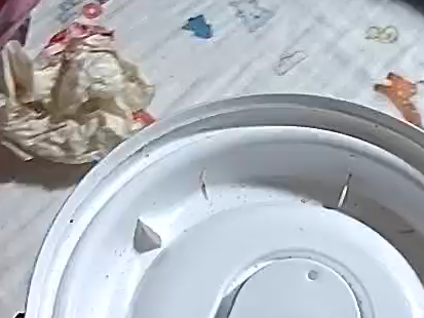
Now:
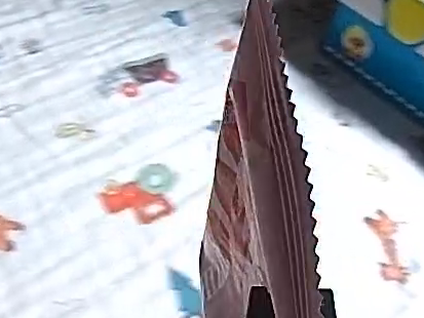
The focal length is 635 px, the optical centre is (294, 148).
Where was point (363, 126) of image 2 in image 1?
out of view
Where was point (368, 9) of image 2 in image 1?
out of view
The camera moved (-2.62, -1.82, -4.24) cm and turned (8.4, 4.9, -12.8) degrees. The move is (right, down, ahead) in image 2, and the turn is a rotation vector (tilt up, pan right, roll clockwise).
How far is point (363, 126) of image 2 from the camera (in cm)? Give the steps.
Match in image 1: out of view, so can't triangulate
Depth by eye ≈ 41.8 cm
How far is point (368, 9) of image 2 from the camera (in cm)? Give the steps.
Match in image 1: out of view, so can't triangulate
Depth by eye ≈ 41.1 cm
